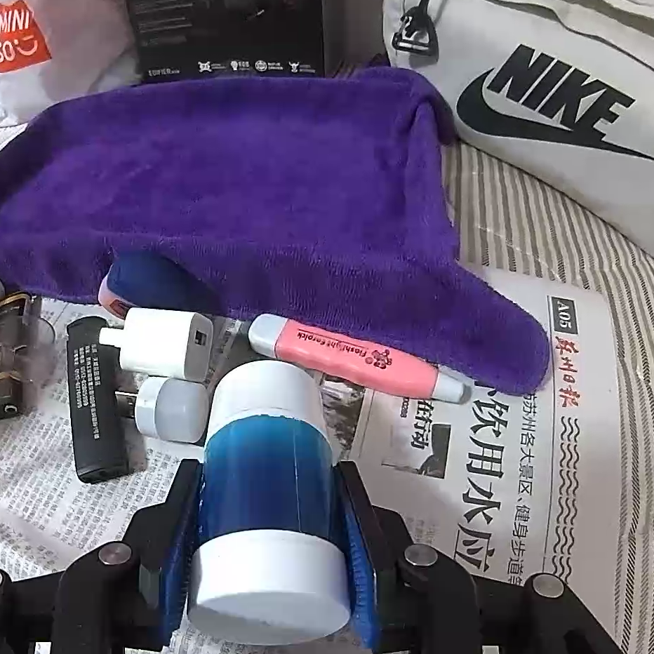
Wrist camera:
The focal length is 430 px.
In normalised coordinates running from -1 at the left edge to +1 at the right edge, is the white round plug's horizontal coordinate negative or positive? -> Negative.
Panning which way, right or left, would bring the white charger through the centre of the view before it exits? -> Left.
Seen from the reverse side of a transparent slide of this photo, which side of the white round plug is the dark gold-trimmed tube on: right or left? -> Right.
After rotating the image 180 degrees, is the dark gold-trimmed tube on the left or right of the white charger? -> Right.
